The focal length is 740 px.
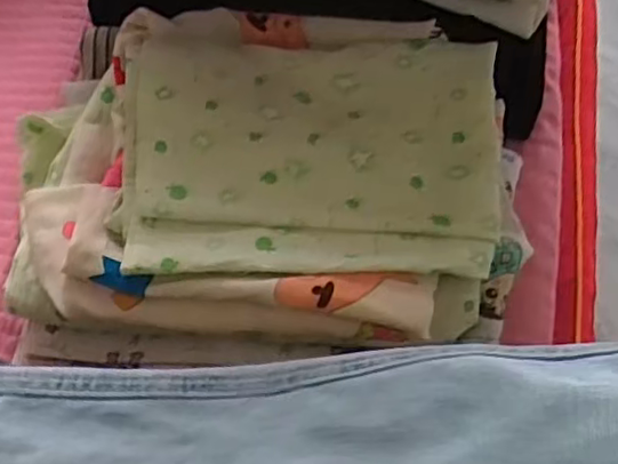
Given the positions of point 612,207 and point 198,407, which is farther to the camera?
point 612,207

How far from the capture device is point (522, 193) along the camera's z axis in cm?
51.2

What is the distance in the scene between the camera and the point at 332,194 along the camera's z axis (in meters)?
0.422

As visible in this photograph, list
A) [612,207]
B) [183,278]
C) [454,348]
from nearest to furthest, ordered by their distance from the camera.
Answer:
[454,348] < [183,278] < [612,207]

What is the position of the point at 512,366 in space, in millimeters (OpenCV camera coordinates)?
(90, 59, 330)

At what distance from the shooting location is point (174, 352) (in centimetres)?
44.2

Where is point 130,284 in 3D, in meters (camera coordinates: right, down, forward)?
(-0.100, 0.029, 0.410)

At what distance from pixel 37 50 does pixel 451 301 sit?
0.376 m

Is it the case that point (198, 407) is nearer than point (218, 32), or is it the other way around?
point (198, 407)

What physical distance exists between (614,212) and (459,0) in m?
0.765

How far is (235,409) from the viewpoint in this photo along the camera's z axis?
0.364m

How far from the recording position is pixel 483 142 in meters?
0.436

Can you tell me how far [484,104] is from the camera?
0.441 metres

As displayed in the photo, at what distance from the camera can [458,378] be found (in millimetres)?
335

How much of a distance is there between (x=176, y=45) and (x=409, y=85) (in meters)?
0.146

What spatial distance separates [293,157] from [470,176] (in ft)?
0.337

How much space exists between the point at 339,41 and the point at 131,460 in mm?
276

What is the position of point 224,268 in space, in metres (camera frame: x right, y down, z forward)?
(-0.046, 0.020, 0.400)

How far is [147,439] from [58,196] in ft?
0.559

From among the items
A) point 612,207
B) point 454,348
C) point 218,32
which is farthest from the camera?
point 612,207

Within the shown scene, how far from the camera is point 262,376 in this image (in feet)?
1.225

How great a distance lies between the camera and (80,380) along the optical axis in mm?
355

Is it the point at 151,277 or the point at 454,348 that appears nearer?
the point at 454,348
